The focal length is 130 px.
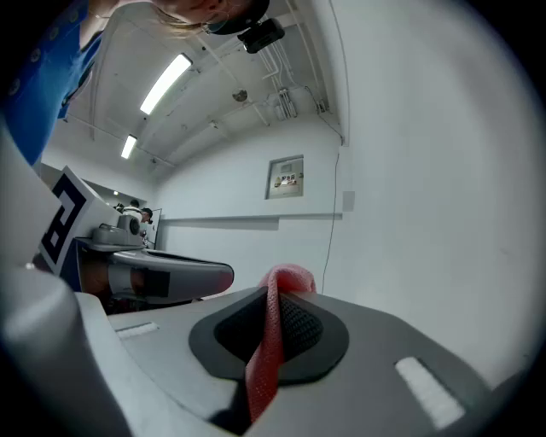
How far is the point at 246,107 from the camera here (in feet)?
5.087

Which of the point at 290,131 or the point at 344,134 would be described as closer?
the point at 344,134

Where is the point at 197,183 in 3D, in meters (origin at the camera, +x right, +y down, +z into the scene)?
(-1.477, -0.739, 2.283)

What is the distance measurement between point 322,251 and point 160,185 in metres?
5.061

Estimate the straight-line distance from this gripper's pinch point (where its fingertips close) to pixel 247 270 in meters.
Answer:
1.621

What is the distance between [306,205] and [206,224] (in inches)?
69.00

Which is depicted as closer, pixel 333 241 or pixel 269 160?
pixel 333 241

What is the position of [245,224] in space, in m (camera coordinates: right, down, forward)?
(-0.372, 0.049, 1.743)

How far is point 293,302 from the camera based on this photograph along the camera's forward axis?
0.079 meters

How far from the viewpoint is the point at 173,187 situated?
9.345ft

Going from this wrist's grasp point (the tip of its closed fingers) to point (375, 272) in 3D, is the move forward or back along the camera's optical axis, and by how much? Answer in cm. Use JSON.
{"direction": "forward", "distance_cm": 33.7}

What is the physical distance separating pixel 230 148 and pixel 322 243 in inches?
83.03

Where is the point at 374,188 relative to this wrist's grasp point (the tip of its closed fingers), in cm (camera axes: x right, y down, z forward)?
(46.8, -20.2, 37.5)

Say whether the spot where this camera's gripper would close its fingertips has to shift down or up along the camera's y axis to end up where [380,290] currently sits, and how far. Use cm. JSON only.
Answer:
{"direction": "down", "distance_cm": 20.1}

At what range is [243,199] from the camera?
1.667 metres

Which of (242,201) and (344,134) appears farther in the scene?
(242,201)

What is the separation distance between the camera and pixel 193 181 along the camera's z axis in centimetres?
238.9

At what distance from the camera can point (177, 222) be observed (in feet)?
8.719

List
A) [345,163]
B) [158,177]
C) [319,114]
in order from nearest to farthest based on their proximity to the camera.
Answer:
[345,163], [319,114], [158,177]

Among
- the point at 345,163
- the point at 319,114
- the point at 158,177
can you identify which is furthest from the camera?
the point at 158,177

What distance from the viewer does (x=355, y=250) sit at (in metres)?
0.978

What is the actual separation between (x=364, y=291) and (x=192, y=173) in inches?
129.92

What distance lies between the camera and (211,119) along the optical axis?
182.3 centimetres

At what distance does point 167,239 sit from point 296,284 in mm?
3822

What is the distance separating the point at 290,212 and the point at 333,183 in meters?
0.521

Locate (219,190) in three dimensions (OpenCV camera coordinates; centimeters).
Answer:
(-83.3, -48.4, 192.6)

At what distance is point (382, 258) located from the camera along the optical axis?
1.279ft
